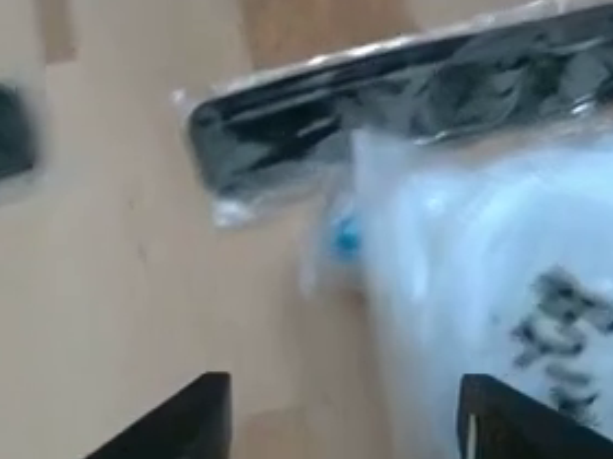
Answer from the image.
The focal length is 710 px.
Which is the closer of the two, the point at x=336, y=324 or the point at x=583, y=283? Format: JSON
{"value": "point at x=583, y=283"}
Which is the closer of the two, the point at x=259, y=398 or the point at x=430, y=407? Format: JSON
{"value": "point at x=430, y=407"}
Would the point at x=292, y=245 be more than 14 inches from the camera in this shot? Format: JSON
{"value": false}
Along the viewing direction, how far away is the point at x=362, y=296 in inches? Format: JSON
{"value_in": 6.0}
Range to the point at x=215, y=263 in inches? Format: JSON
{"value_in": 6.1}
